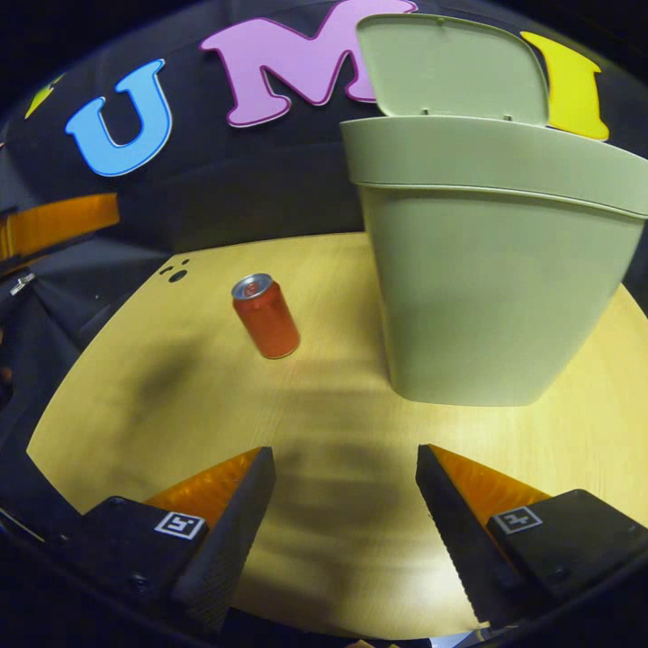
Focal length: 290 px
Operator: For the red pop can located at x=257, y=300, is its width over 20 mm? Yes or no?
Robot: yes
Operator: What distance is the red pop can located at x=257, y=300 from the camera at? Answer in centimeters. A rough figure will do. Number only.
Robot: 32
